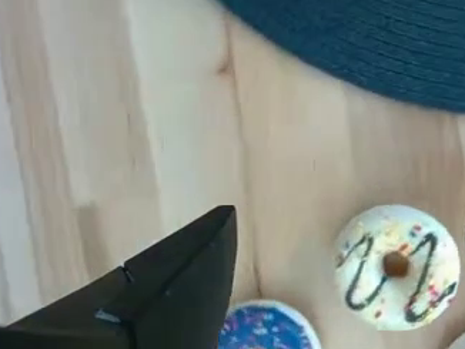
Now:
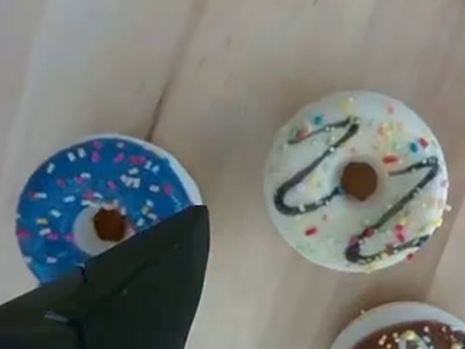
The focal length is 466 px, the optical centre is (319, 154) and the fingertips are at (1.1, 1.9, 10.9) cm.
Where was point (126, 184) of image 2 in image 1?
[258, 333]
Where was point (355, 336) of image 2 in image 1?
out of view
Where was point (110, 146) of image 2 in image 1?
[240, 314]
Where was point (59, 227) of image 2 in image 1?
out of view
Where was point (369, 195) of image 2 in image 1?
[406, 270]
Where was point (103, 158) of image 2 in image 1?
[239, 324]
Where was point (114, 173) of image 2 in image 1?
[249, 330]
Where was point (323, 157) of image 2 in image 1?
[361, 266]
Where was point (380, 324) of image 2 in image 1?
out of view
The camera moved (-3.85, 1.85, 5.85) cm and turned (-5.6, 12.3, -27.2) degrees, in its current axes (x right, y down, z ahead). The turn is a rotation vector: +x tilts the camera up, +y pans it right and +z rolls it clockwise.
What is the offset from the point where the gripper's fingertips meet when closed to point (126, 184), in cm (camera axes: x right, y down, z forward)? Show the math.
Same point in image 1: (258, 333)
Lens distortion: small
With the camera's turn undone = (258, 333) rotated by (5.6, -12.3, 27.2) degrees = (89, 222)
Disparity in y = 222 - 184 = 38 px
Pixels from centre = 222 - 154 = 68 px
Depth = (focal length * move down - pixels from centre * move ahead) / disparity = (466 * 1.85 - 68 * 5.85) / 38 = (862.1 - 397.8) / 38 = 464.3 / 38 = 12.2 cm
Right of the camera = (x - centre x) * depth / focal length = (126 - 319) * 12.2 / 466 = -5.1 cm
Down from the camera = (y - centre y) * depth / focal length = (184 - 154) * 12.2 / 466 = 0.8 cm
From the fingertips = (right, down, depth) - fingertips = (-5.1, 0.8, 12.2) - (1.1, 1.9, 10.9) = (-6.2, -1.1, 1.3) cm
Between the fingers? no
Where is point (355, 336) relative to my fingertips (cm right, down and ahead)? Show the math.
Same point in image 1: out of view, so can't triangulate
Estimated depth ≈ 12.9 cm
Right of the camera = (x - centre x) * depth / focal length = (355 - 319) * 12.9 / 466 = 1.0 cm
Down from the camera = (y - centre y) * depth / focal length = (336 - 154) * 12.9 / 466 = 5.0 cm
From the fingertips = (right, down, depth) - fingertips = (1.0, 5.0, 12.9) - (1.1, 1.9, 10.9) = (-0.1, 3.1, 2.0) cm
Between the fingers? no
